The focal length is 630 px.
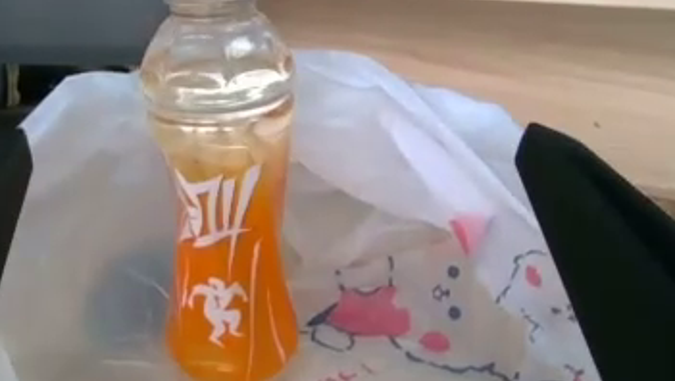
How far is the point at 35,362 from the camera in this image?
28.5cm

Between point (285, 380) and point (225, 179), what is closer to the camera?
point (225, 179)

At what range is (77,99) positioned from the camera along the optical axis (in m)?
0.251

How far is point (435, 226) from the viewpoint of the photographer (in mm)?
362

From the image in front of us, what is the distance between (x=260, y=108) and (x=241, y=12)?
0.037m

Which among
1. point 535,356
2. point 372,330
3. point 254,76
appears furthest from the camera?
point 372,330

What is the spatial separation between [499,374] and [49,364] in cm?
22.3

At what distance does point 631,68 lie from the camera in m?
0.490

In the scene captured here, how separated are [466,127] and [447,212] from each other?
0.047 metres

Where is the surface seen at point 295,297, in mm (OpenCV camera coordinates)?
(-27, 64, 377)

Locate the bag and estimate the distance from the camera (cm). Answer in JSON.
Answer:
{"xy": [447, 308], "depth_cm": 36.6}

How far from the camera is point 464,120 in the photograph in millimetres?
341

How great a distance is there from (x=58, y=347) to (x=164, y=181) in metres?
0.099

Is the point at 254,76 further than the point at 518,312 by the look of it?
No

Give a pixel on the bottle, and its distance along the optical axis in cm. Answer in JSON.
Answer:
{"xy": [227, 183], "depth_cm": 24.6}

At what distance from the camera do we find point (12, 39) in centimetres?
46.7

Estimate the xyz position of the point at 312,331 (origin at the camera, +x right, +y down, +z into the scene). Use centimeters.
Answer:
(-1.6, 8.0, 35.8)

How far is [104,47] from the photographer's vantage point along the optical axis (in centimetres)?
46.2

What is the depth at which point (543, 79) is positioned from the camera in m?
0.514
